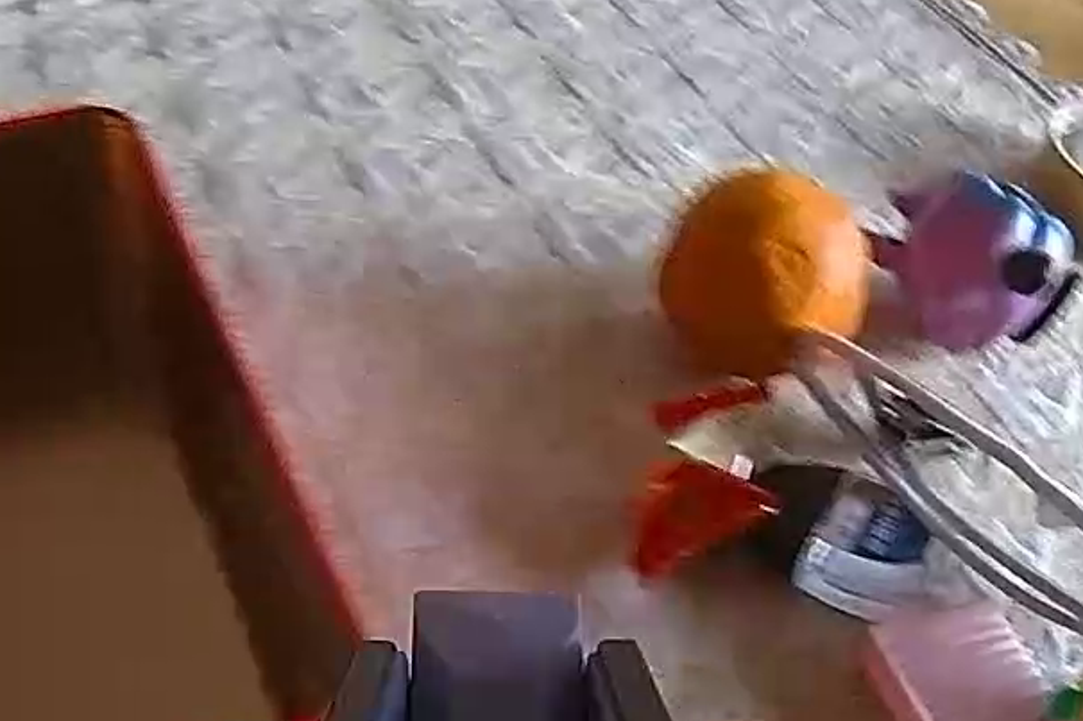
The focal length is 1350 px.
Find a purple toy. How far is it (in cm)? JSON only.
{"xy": [978, 256], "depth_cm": 32.7}
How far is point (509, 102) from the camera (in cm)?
43.7
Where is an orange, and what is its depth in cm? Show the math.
Location: (770, 256)
Endpoints: (669, 318), (854, 221)
Apparent size = sqrt((854 - 669)^2 + (318 - 221)^2) = 209 px
Real size ≈ 5.2 cm
Distance = focal length * real size / apparent size = 1350 * 5.2 / 209 = 33.6 cm
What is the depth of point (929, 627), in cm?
27.3
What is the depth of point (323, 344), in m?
0.342
